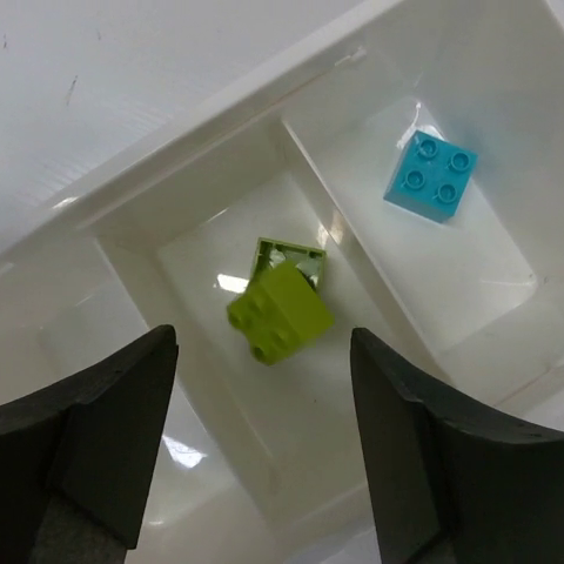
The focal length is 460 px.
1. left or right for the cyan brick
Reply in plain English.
Hmm, right.
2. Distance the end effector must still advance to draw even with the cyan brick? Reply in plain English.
It's 0.093 m.
